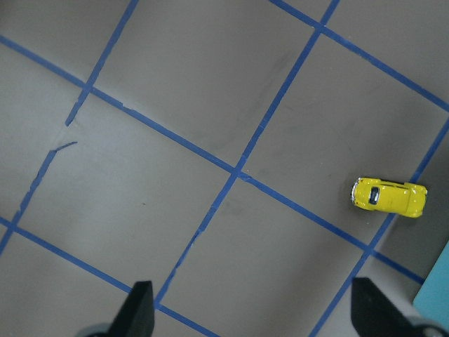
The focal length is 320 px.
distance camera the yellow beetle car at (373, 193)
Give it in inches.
18.1
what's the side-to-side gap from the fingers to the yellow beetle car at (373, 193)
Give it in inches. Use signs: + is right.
+7.7
